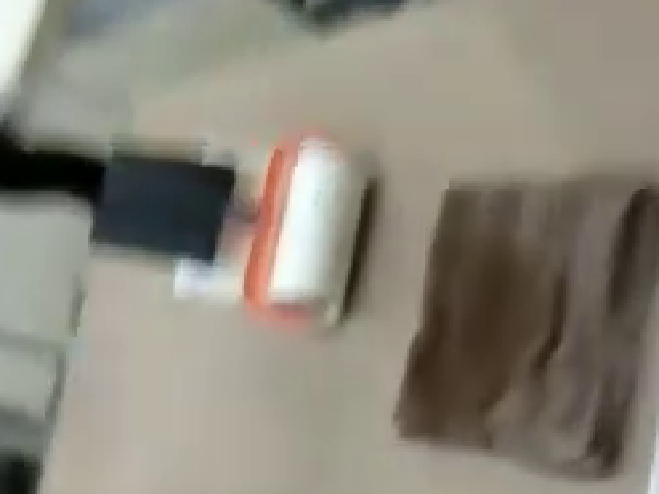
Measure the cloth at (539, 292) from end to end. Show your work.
Real size ~ 15.1 cm
Edges: (503, 453), (564, 181)
Apparent size = sqrt((564 - 503)**2 + (453 - 181)**2) = 279 px
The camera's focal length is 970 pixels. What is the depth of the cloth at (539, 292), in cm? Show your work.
Distance from the camera = focal length * real size / apparent size = 970 * 15.1 / 279 = 52.5 cm
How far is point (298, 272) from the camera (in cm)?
62.7
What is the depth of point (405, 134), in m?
0.66
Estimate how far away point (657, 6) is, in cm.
51.5
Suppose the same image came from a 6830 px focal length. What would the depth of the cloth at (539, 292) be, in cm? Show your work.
Distance from the camera = focal length * real size / apparent size = 6830 * 15.1 / 279 = 369.7 cm
